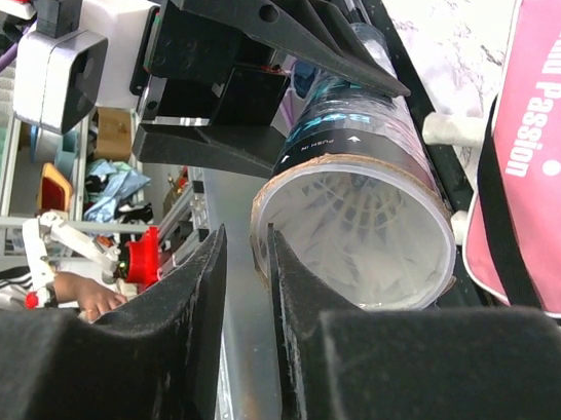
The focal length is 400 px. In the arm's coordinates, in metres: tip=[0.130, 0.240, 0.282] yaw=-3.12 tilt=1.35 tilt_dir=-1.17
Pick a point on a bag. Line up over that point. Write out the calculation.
Bag: at (526, 243)
Going straight down, the gripper lands at: (255, 235)
Offset right in the image: about -0.008 m (as if seen from straight overhead; perspective puts the point's pixel right of the landing spot)
Offset up in the image: about 0.008 m
Image right, in the arm's axes = (cos(yaw), sin(yaw)) = (cos(-3.12), sin(-3.12)) = (-1.000, -0.022)
Image up, in the arm's axes = (-sin(yaw), cos(yaw)) = (0.022, -1.000)
Move = offset right * image right + offset up * image up = -0.008 * (-1.000, -0.022) + 0.008 * (0.022, -1.000) = (0.008, -0.008) m
New position = tip + move = (0.130, 0.240) + (0.008, -0.008) = (0.138, 0.232) m
Length of the move = sqrt(0.008^2 + (-0.008)^2) = 0.011 m
Lined up to begin with (within 0.02 m)? 0.011 < 0.02, so yes
